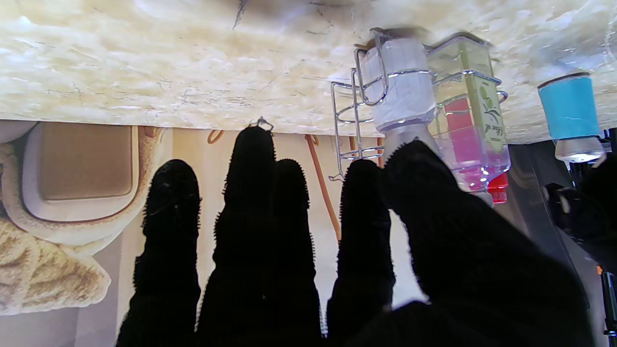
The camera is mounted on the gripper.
How far into the scene is the point at 234,95, counting from the camera (metres)?
=> 0.266
Say how much deeper the point at 322,163 sits than the point at 92,149. Use metres.
=> 0.160
Estimate depth: the point at 33,43. Use metres.
=> 0.162
